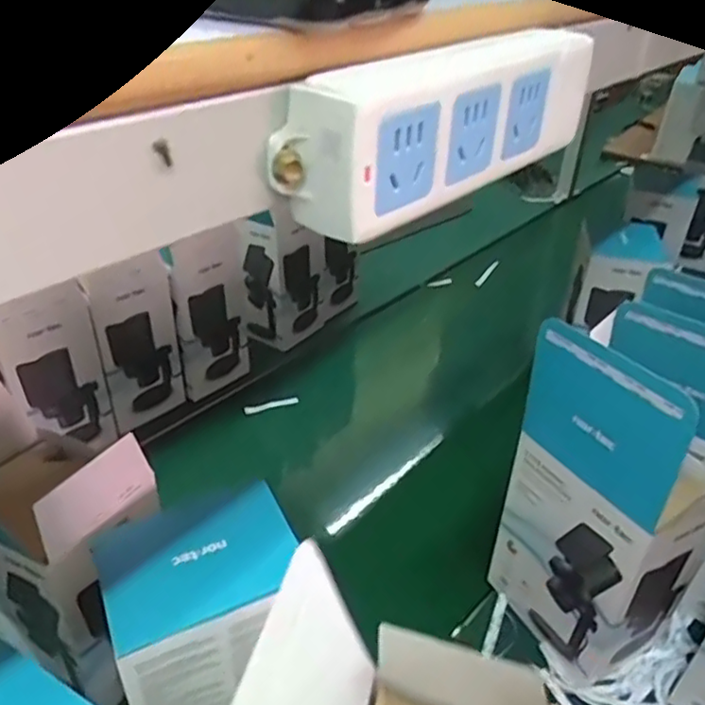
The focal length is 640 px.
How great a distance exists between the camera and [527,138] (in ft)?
0.928

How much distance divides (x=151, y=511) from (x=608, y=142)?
1623 mm

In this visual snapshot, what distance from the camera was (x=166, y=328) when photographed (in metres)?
0.902

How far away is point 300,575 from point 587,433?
0.305 m

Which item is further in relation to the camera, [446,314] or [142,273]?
[446,314]

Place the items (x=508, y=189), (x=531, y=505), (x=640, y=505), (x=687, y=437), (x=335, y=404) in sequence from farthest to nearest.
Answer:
(x=508, y=189), (x=335, y=404), (x=531, y=505), (x=640, y=505), (x=687, y=437)

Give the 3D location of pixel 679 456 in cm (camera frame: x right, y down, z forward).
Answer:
(24.2, 7.7, 47.1)

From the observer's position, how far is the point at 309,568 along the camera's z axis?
13.73 inches

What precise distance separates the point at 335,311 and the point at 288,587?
0.884 m

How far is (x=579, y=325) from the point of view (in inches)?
40.03

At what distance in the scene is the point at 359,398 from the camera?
7.559ft

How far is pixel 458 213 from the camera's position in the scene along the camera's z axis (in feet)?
5.422

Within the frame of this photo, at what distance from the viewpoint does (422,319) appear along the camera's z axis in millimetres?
2044

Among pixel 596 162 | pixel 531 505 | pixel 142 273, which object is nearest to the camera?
pixel 531 505

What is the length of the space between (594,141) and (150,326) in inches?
57.43

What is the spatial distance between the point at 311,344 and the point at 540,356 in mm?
709

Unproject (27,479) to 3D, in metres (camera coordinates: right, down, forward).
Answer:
(-0.299, 0.117, 0.586)

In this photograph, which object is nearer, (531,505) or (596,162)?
(531,505)

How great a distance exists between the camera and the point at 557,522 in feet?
1.999

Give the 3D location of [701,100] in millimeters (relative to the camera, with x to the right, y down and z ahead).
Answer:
(885, -639, 1614)

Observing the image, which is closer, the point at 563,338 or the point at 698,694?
the point at 563,338

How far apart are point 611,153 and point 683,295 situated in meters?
1.260

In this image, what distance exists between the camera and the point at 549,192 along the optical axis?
162.7cm
